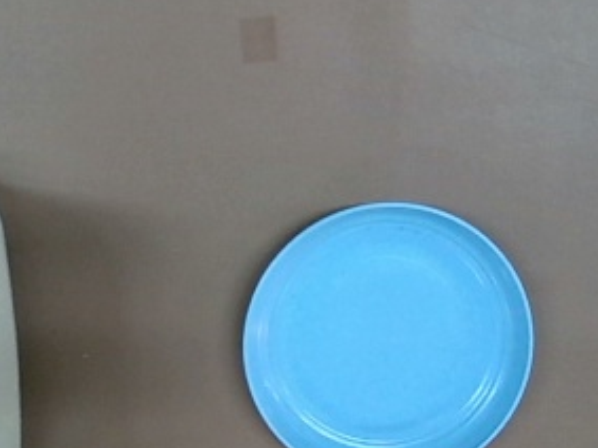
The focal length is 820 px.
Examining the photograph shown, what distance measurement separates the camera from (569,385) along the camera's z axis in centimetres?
59.3

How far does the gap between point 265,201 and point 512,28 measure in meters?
0.20

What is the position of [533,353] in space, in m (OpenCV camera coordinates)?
(0.167, 0.093, 0.588)

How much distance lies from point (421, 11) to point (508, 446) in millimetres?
316

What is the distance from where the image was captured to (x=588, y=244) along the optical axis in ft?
1.91

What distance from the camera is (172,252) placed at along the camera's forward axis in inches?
22.34

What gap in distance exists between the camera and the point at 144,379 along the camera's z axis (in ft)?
1.90

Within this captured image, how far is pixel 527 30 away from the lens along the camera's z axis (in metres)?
0.56

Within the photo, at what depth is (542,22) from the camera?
55.9 cm

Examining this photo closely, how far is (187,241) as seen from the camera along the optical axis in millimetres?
567

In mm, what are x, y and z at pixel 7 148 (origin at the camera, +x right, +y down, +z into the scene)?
(-199, -51, 553)

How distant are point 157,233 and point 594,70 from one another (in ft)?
1.05

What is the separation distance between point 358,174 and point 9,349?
262mm

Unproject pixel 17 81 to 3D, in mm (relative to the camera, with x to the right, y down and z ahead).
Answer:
(-190, -96, 548)

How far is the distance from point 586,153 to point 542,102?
0.05 m

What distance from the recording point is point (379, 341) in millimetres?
576

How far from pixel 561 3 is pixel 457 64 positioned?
3.17 inches

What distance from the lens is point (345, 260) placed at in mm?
565
